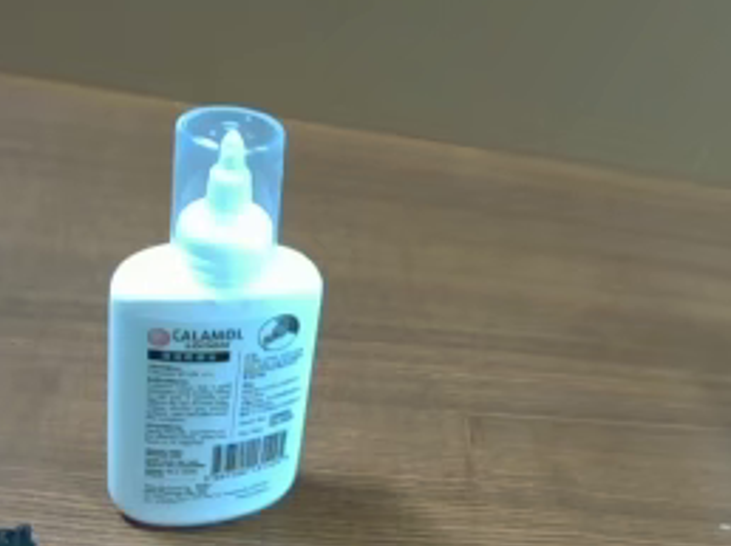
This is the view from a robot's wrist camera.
Does the bottle have a width smaller than 9cm? Format: JSON
=> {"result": true}
Centring the bottle horizontally in the frame: does it need to travel right or left? Format: JSON
=> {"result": "right"}
